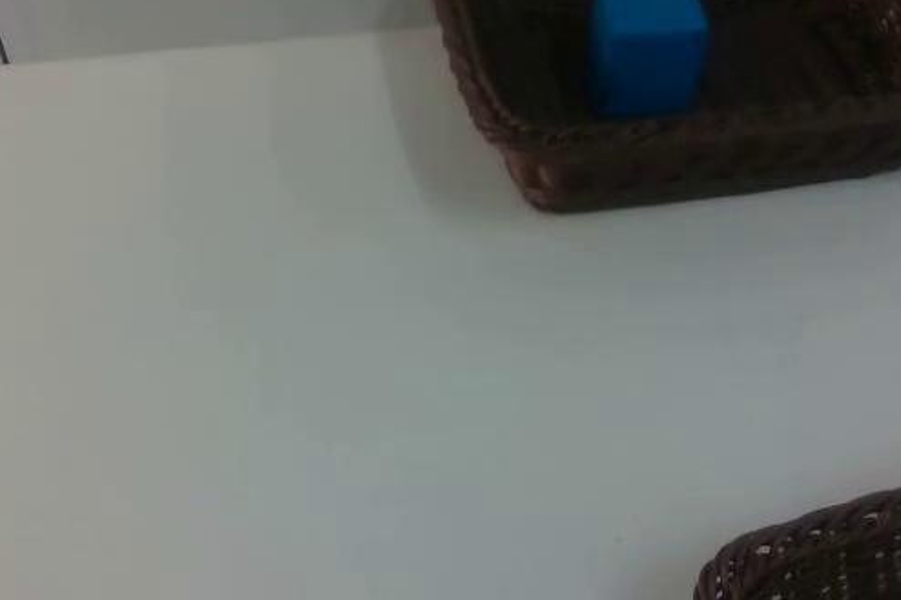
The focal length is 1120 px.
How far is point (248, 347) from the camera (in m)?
0.54
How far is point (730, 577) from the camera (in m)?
0.40
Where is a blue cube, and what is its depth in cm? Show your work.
Position in the image: (648, 31)
Edge pixels: (590, 45), (706, 45)
Size in the image = 706 - 590 = 116 px
Real size ~ 5.9 cm
Distance from the camera = focal length * real size / size in the image = 1120 * 5.9 / 116 = 57.0 cm
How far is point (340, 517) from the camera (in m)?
0.48
